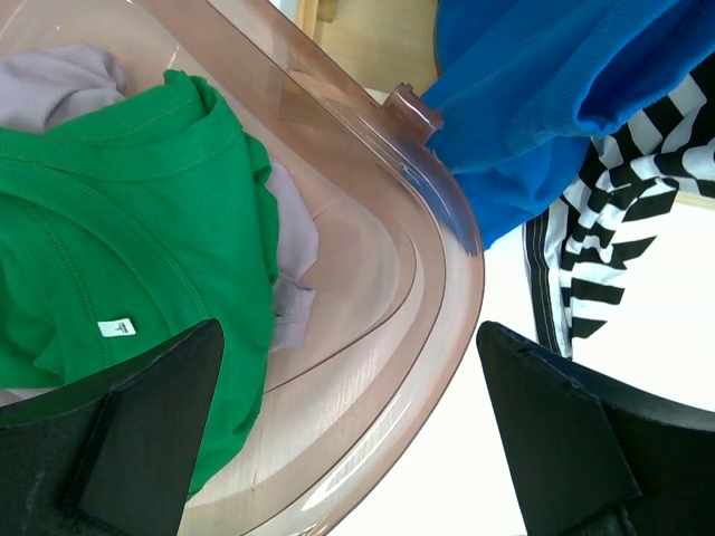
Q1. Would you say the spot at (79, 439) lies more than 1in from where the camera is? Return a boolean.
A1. True

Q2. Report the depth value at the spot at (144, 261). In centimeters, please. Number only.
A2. 24

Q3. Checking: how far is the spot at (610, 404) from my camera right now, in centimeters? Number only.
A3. 8

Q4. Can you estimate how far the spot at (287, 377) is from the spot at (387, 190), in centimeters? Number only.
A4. 16

